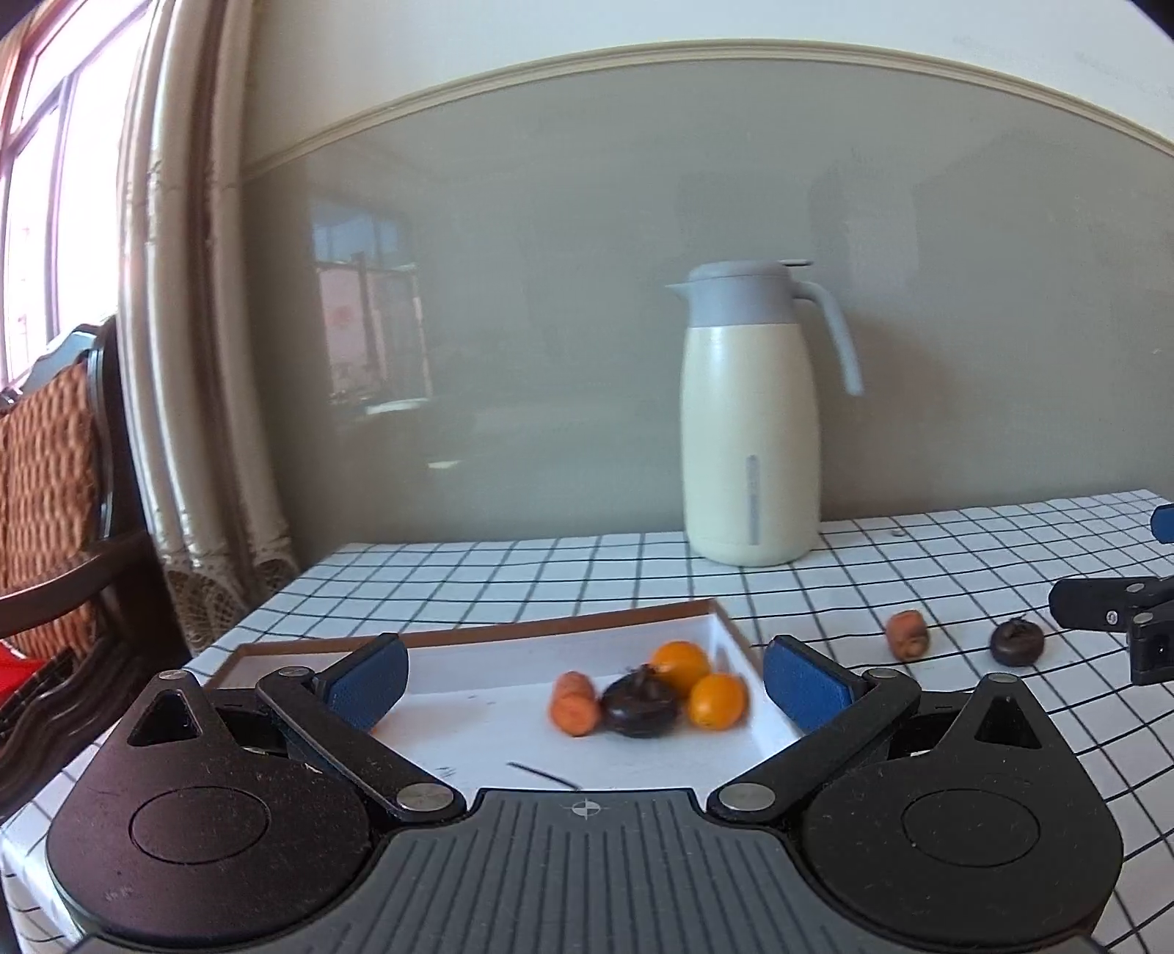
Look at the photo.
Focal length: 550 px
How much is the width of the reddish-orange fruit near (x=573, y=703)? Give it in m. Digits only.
0.029
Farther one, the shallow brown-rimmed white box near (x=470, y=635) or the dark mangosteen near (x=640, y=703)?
shallow brown-rimmed white box
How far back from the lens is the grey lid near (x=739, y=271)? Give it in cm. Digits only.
42.2
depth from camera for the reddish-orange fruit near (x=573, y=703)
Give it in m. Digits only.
0.286
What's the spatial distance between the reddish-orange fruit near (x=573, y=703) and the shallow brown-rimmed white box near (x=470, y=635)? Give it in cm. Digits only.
8.6
